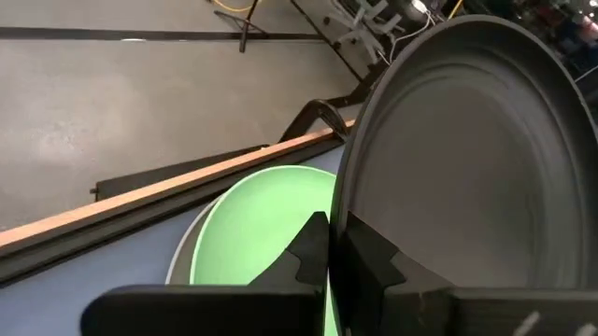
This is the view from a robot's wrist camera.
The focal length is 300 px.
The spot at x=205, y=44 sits 6ft from the camera.
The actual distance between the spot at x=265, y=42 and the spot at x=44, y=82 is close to 5ft.
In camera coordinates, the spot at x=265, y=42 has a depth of 7ft.
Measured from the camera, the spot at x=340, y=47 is 9ft away.
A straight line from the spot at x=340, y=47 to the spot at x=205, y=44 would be 5ft long.
